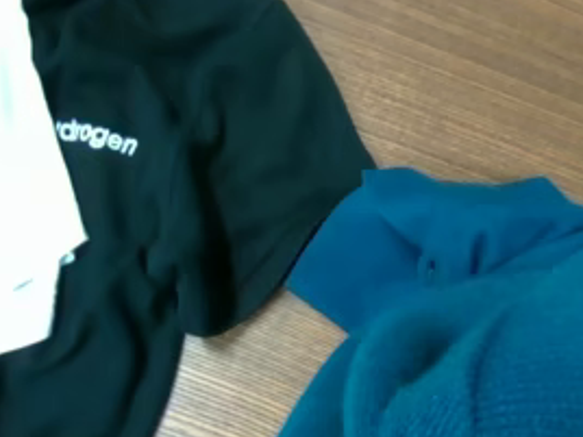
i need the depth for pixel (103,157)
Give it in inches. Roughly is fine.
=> 16 in.
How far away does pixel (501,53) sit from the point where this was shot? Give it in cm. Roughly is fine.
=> 44 cm.
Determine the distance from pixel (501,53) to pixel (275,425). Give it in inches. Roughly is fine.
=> 11 in.
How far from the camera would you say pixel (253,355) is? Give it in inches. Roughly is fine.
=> 15 in.
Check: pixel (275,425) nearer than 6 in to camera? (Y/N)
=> N.
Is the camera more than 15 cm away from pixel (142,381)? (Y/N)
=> Y.
